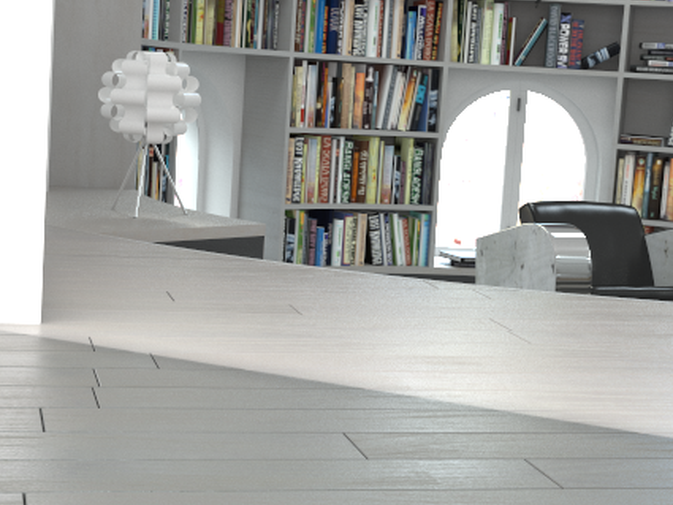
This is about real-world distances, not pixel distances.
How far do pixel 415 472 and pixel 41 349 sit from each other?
845 millimetres

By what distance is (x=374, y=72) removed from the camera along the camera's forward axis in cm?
743

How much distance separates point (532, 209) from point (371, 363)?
353cm

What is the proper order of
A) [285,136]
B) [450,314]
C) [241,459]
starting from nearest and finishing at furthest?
[241,459] → [450,314] → [285,136]

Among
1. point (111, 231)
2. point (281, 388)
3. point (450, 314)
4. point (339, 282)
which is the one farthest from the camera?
point (111, 231)

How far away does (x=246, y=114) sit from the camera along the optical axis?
24.0ft

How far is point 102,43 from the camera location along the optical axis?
5.34 metres

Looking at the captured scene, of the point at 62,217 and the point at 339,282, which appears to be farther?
the point at 62,217

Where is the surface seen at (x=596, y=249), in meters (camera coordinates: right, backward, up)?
(1.07, -5.84, 0.01)

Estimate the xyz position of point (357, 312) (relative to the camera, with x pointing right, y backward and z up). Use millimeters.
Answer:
(42, -2915, -125)

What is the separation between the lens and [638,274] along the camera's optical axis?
5852mm

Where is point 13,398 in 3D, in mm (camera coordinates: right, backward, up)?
(-463, -1995, -209)

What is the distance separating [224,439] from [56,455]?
0.24m

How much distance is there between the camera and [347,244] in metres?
7.48

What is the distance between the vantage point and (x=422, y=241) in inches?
302

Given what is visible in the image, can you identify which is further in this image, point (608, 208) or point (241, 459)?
point (608, 208)

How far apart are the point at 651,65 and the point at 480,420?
19.0 ft

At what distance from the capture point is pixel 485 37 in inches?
299

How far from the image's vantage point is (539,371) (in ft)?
7.99

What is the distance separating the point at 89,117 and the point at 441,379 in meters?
3.34

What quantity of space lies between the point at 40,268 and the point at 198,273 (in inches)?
31.8

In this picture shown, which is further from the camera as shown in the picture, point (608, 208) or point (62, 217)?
point (608, 208)

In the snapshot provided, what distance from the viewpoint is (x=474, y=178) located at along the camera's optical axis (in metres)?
33.6
